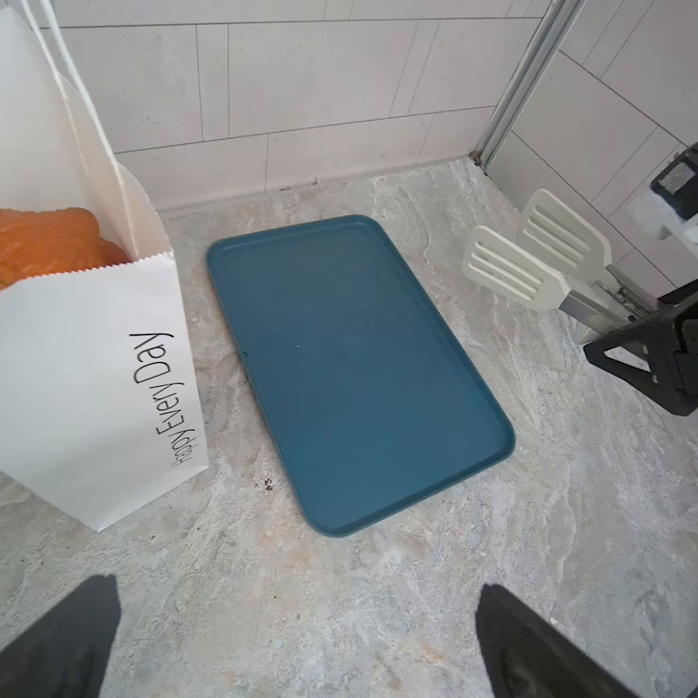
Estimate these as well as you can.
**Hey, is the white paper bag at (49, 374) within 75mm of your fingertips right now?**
Nope

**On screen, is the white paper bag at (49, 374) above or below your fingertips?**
Above

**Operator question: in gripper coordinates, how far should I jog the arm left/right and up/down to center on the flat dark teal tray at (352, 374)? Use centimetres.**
6.7cm to the right and 12.7cm down

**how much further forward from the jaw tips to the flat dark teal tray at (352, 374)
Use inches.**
13.9in

